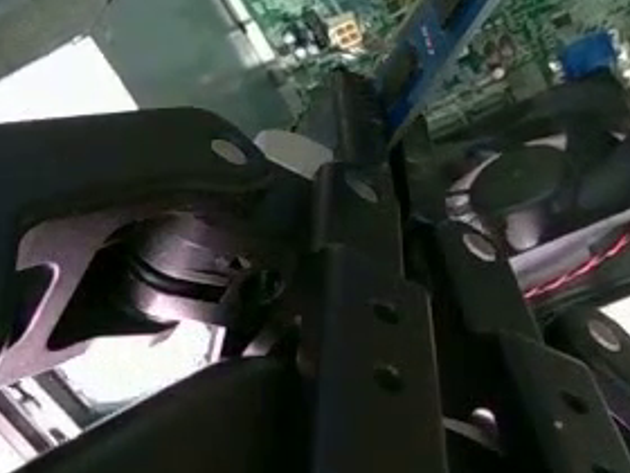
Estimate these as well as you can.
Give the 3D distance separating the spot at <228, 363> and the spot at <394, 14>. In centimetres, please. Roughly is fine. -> 31 cm.
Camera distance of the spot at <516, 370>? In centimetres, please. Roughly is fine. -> 10 cm.
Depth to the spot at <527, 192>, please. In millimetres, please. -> 301 mm.
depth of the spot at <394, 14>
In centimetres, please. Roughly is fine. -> 38 cm.
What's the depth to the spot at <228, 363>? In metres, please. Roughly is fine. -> 0.09 m.
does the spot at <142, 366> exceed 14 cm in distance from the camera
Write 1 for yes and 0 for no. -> 1
